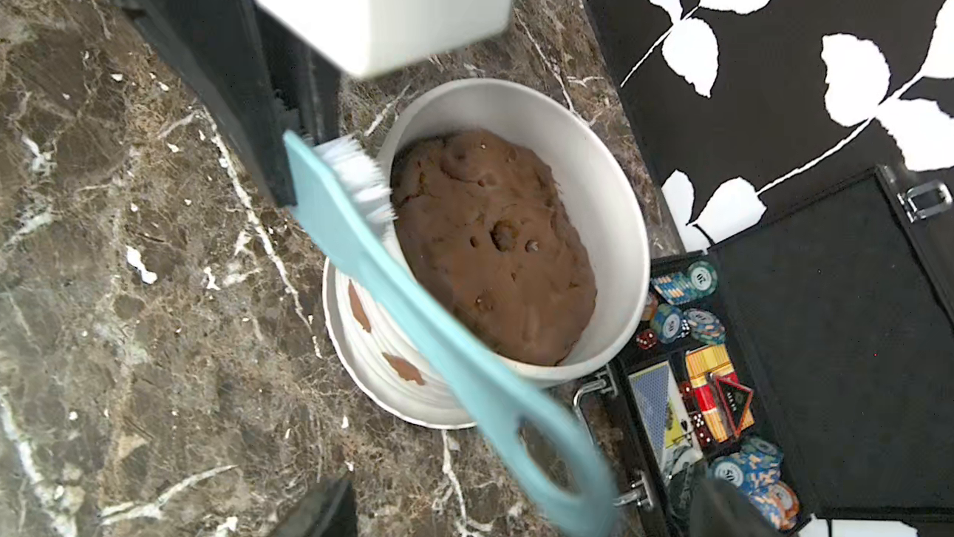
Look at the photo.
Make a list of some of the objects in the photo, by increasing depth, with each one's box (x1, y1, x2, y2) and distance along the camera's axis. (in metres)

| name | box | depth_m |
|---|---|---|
| white plate | [322, 260, 475, 430] | 0.378 |
| white bowl | [324, 78, 650, 426] | 0.385 |
| poker chip | [651, 303, 689, 344] | 0.544 |
| poker chip | [684, 309, 726, 345] | 0.565 |
| poker chip | [651, 273, 698, 305] | 0.569 |
| poker chip | [686, 260, 718, 299] | 0.600 |

